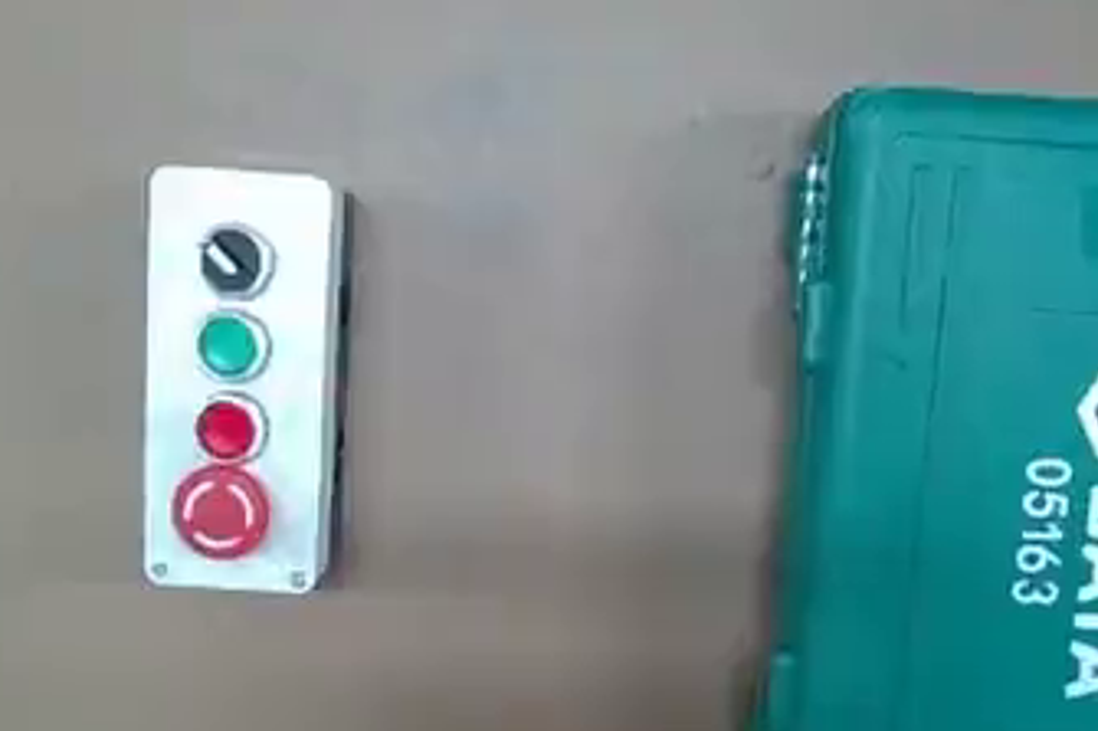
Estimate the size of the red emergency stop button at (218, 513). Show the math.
Actual size ~ 3.7 cm
Opposite edges: (172, 513), (267, 513)
Apparent size = 267 - 172 = 95 px
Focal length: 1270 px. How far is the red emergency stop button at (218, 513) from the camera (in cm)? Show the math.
Distance = focal length * actual size / apparent size = 1270 * 3.7 / 95 = 49.5 cm
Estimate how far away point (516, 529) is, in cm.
59.0
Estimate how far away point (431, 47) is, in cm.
55.2
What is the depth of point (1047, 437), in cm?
51.4
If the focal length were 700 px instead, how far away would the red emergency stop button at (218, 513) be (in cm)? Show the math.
Distance = focal length * actual size / apparent size = 700 * 3.7 / 95 = 27.3 cm
